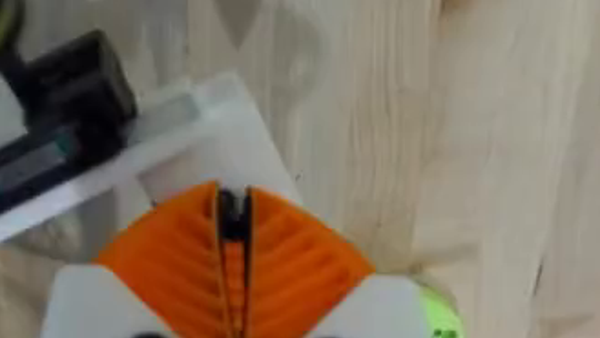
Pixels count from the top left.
(1) From the camera's point of view, which is nearer: the spot at (524, 280) or the spot at (358, 8)?
Solution: spot at (358, 8)
(2) How far into the scene is the spot at (526, 333), counting from the camera in inches? Digits only.
Solution: 18.6
(3) What's the camera depth reading for the spot at (555, 203) in inches? Digits only.
Solution: 17.2
(4) Is the spot at (422, 130) nearer the camera than the spot at (247, 137) is?
Solution: No.
(5) how far apart the spot at (247, 137) and the spot at (358, 8)
I need it in inches. Digits only.
Solution: 7.5
